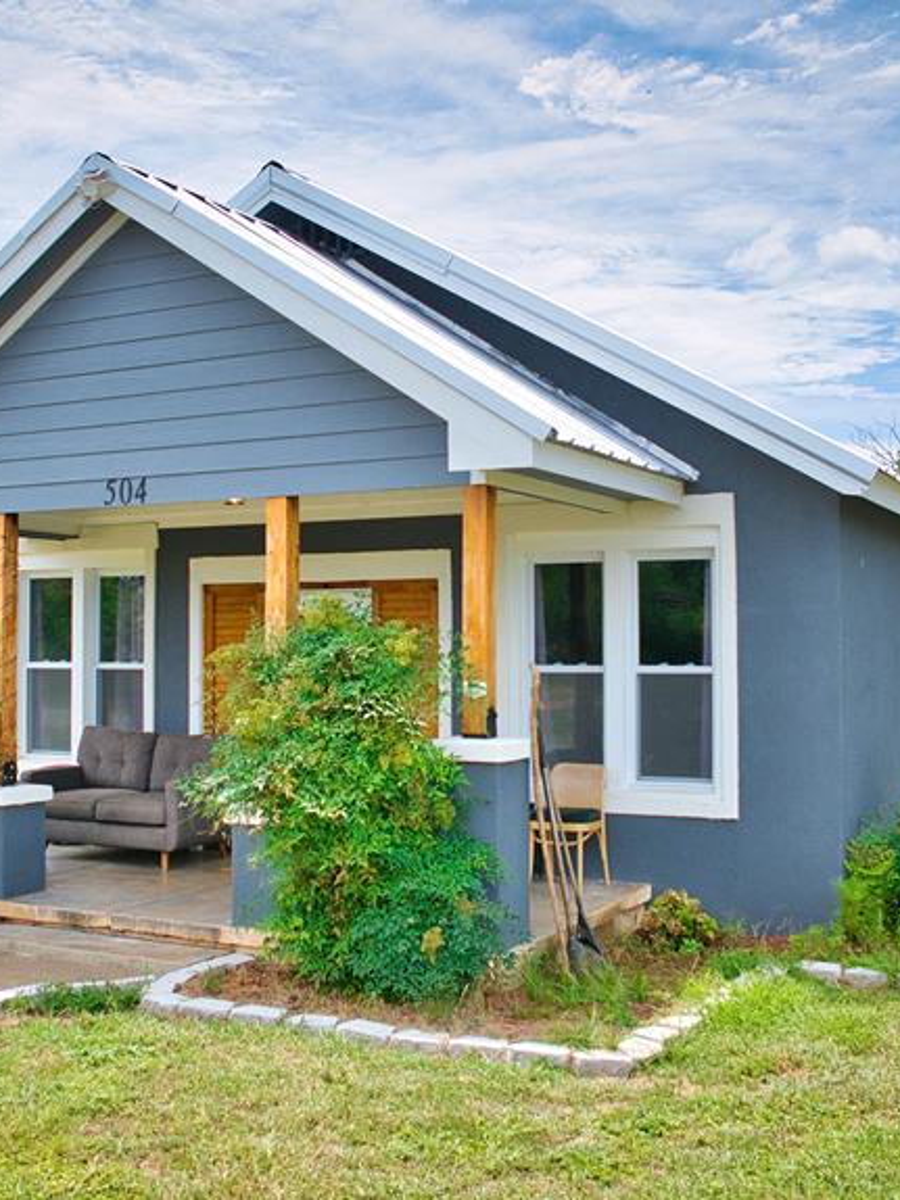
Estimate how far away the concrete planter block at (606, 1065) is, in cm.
516.4
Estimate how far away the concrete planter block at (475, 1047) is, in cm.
536.3
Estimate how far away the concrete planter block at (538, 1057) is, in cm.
528.5
